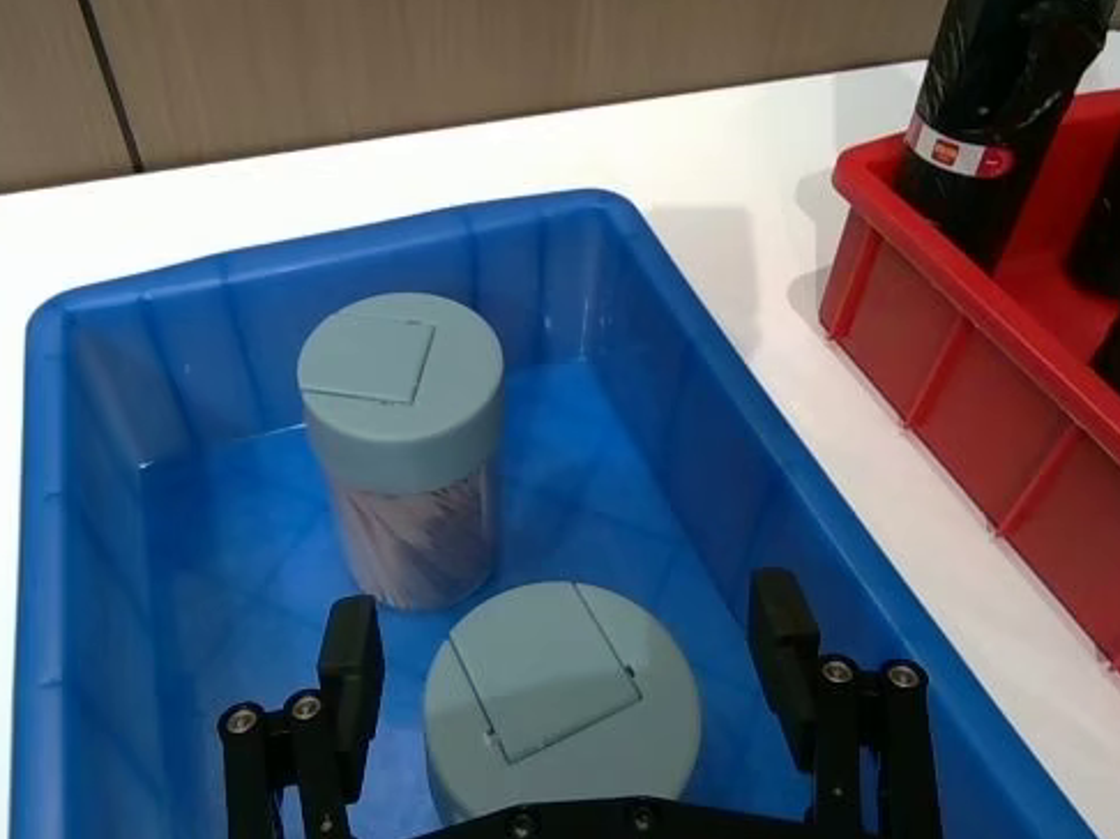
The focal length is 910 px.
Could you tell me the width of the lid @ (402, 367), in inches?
Approximately 1.8 in.
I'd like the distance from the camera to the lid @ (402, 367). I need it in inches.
Approximately 8.4 in.
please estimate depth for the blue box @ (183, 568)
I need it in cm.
Approximately 26.5 cm.
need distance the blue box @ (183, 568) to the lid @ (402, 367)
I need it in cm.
Approximately 10.8 cm.
